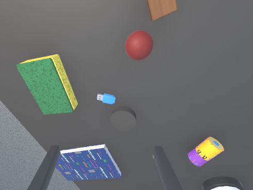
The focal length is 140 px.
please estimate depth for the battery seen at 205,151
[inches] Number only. 11.3
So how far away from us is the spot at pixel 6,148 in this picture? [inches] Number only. 70.8
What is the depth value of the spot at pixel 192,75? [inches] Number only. 9.6
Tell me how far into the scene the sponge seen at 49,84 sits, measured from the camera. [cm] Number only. 23.4
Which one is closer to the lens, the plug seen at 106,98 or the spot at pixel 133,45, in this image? spot at pixel 133,45
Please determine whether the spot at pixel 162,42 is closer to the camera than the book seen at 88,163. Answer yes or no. yes
